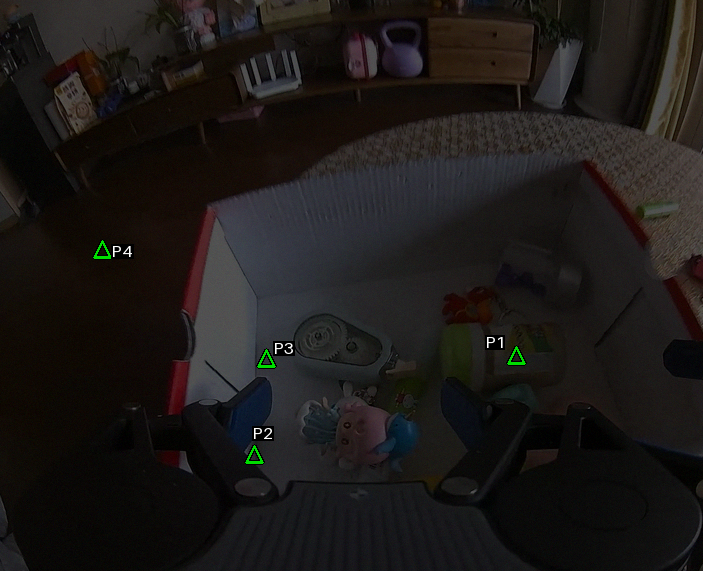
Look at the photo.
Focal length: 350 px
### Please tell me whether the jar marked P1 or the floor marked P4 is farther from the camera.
The floor

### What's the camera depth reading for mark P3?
Approximately 26.6 centimeters

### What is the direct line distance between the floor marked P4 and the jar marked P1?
Approximately 159.4 centimeters

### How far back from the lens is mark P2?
Approximately 21.9 centimeters

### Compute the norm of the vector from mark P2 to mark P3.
Approximately 7.6 centimeters

